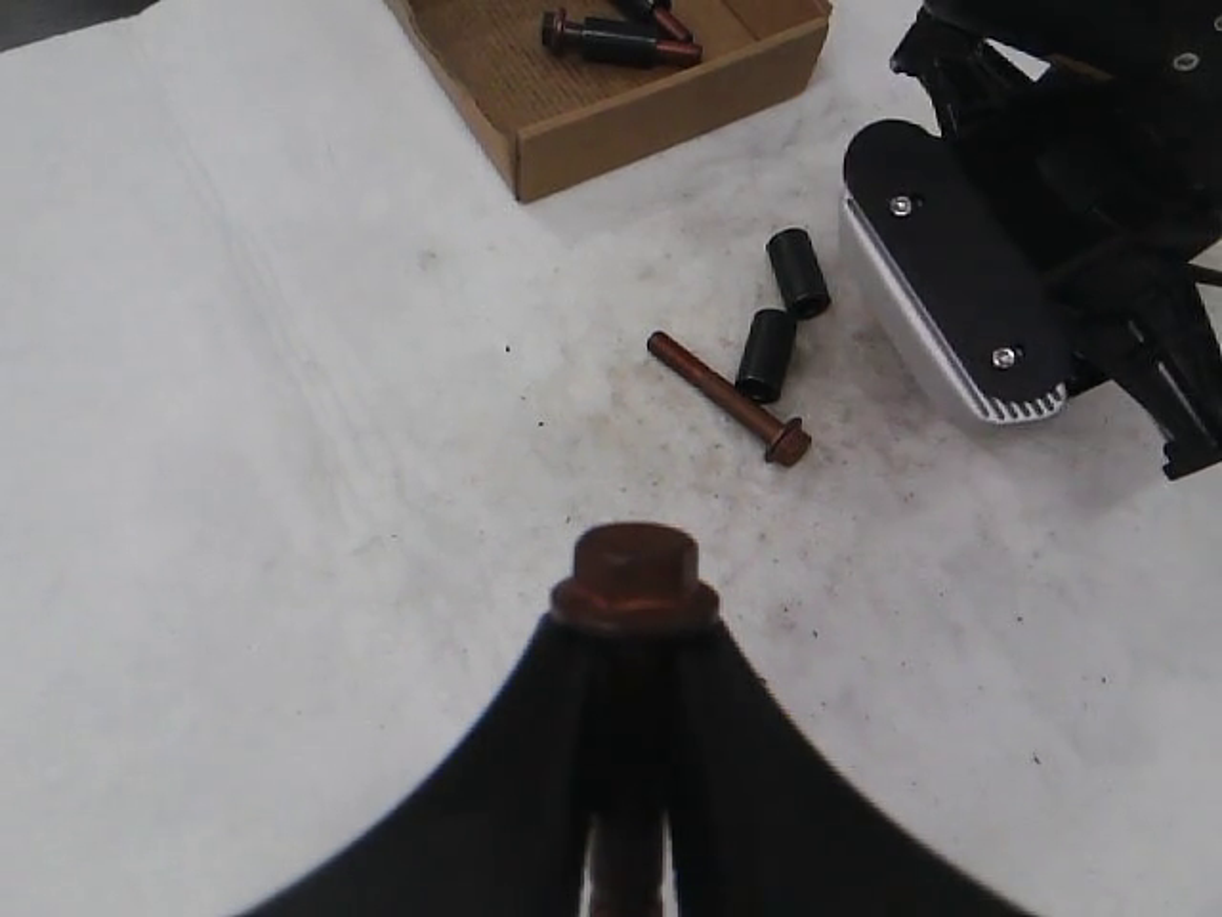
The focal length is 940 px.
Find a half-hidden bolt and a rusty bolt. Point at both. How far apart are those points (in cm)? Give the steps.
Half-hidden bolt: pixel (787, 444), depth ≈ 33.6 cm
Rusty bolt: pixel (634, 587), depth ≈ 10.3 cm
Offset in the image plane ≈ 6.1 cm
Depth offset = 33.6 − 10.3 = 23.3 cm
Distance = √(offset in the image plane² + depth offset²) = √(6.1² + 23.3²) = 24.1 cm
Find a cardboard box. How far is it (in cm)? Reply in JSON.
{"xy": [558, 123], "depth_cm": 37.1}
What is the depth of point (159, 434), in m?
0.340
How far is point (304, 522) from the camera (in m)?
0.327
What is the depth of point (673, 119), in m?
0.406
